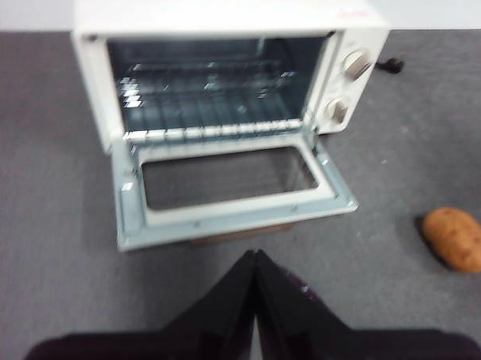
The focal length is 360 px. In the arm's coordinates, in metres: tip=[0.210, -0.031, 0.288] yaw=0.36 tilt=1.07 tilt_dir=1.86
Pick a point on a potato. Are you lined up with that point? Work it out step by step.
Potato: at (458, 238)
Spot straight below the gripper: below the picture
Offset right in the picture ≈ 0.281 m
Offset up in the picture ≈ 0.185 m
Picture right, in the arm's axes = (cos(yaw), sin(yaw)) = (cos(0.36), sin(0.36)) = (0.936, 0.352)
Picture up, in the arm's axes = (-sin(yaw), cos(yaw)) = (-0.352, 0.936)
Move = offset right × picture right + offset up × picture up = 0.281 × (0.936, 0.352) + 0.185 × (-0.352, 0.936) = (0.198, 0.272) m
New position = tip + move = (0.210, -0.031) + (0.198, 0.272) = (0.408, 0.241) m
Distance to move = √(0.198² + 0.272²) = 0.336 m
Lined up (within 0.02 m)? 0.336 ≥ 0.02, so no
